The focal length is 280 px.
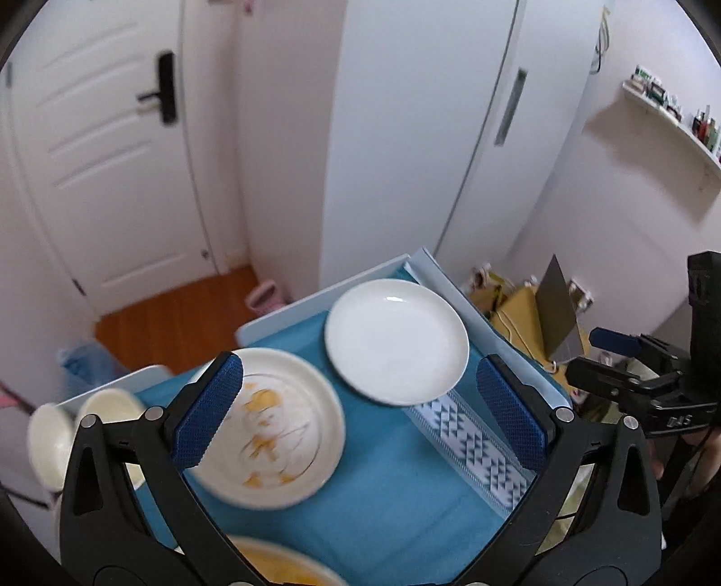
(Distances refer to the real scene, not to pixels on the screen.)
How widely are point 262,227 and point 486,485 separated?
88.2cm

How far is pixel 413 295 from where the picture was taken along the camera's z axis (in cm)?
41.3

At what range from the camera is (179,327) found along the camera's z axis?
108.0 centimetres

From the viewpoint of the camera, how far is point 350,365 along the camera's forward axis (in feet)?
1.125

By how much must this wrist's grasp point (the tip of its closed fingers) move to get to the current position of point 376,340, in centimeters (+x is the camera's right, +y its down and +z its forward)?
(2.2, 5.0, 24.5)

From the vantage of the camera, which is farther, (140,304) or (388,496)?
(140,304)

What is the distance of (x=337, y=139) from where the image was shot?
360mm

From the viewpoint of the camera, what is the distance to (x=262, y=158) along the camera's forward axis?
64.4cm

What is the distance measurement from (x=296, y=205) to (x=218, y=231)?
0.844m

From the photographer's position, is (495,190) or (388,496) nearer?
(388,496)

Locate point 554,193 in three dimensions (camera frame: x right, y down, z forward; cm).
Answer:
(77.1, -34.2, 86.0)

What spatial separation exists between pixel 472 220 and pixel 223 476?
80.8 centimetres

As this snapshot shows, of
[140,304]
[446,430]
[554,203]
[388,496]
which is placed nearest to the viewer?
[388,496]

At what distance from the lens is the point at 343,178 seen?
0.418m

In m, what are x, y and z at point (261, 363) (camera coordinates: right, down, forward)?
(-0.114, 0.096, 0.290)

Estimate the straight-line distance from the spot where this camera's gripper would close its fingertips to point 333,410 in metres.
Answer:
0.175

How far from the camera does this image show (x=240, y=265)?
54.42 inches

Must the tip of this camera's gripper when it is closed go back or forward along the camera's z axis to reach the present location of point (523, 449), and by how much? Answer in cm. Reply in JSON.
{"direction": "back", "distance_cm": 6.1}

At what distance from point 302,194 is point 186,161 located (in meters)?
0.749

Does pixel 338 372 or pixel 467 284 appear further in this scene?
pixel 467 284

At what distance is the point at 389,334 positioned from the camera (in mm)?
385

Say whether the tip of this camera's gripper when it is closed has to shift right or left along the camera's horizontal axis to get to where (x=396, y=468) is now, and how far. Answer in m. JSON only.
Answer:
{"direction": "right", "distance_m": 0.045}

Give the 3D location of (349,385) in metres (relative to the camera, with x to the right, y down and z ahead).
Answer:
(-0.014, 0.135, 0.333)

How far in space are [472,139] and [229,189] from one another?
0.986 metres

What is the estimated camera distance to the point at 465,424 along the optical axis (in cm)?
31.9

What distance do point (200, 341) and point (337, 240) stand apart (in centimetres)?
93.5

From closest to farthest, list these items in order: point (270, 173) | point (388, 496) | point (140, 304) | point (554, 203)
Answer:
1. point (388, 496)
2. point (270, 173)
3. point (554, 203)
4. point (140, 304)
